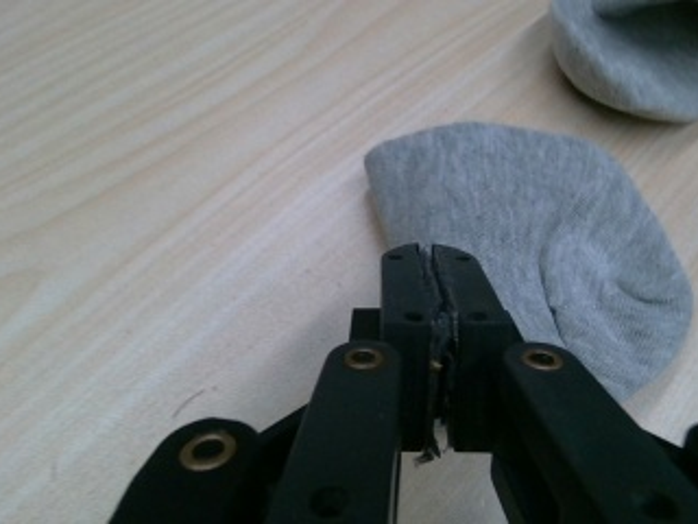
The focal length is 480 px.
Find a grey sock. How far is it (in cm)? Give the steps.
Pixel: (520, 195)
Edge pixels: (406, 136), (686, 327)
Apparent size = √((686 − 406)² + (327 − 136)²) = 339 px
True size ≈ 8.6 cm
Depth = focal length × true size / apparent size = 480 × 8.6 / 339 = 12.2 cm
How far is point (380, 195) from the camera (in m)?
0.122
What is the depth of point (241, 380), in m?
0.121
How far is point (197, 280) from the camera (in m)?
0.134
